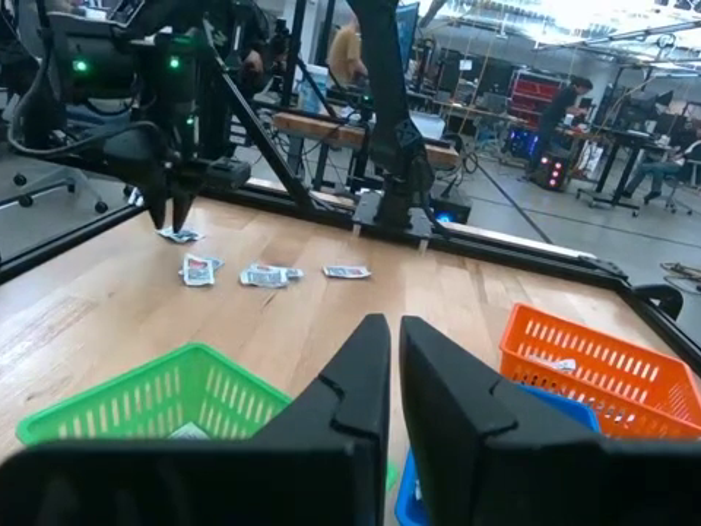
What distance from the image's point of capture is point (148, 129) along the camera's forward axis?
468 mm

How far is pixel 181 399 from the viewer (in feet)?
0.999

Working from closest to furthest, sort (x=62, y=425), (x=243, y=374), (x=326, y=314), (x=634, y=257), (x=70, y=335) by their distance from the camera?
(x=62, y=425) < (x=243, y=374) < (x=70, y=335) < (x=326, y=314) < (x=634, y=257)

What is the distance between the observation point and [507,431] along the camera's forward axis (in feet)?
0.196

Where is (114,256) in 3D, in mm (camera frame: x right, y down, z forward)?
(-281, -8, 561)

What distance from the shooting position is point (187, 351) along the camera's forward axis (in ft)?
1.003

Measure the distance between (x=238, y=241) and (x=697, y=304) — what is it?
3526 millimetres

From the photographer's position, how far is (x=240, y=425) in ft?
0.984

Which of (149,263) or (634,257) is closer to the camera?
(149,263)

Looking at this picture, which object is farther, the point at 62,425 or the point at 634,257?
the point at 634,257

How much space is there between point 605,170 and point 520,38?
1.307 m

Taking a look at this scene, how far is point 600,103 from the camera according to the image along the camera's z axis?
3978 mm

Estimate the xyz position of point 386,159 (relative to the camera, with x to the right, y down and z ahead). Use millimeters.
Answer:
(53, -154, 719)

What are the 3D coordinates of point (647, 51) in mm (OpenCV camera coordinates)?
(2350, -1670, 3822)

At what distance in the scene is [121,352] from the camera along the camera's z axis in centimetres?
39.5

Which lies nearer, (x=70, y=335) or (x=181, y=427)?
(x=181, y=427)

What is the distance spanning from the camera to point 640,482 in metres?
0.036

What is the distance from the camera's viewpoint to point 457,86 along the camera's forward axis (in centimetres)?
393.8

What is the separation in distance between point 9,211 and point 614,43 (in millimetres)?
4354

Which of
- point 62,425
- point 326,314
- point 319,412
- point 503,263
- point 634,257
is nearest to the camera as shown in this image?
point 319,412

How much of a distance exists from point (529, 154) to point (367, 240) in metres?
3.749

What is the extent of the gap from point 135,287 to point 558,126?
4214 mm

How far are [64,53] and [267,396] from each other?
0.346 meters
